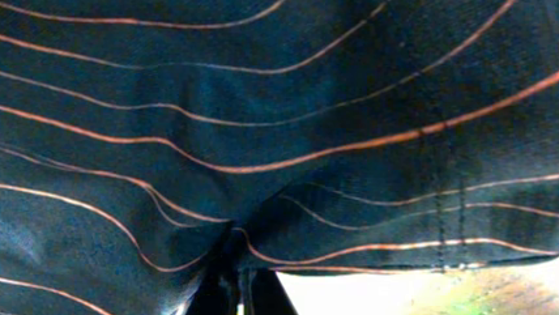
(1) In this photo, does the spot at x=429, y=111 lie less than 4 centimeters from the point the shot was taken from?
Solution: No
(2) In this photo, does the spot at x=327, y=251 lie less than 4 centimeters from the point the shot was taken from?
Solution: No
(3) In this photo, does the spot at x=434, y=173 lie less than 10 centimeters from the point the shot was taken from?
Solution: Yes
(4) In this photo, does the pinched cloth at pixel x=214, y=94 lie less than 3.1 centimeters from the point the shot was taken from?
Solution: No
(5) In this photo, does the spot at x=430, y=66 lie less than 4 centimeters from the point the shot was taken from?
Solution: No
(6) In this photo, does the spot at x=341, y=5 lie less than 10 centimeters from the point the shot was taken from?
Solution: Yes
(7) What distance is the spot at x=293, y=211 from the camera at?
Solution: 8.5 centimeters
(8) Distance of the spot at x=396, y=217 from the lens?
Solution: 8.3 centimeters
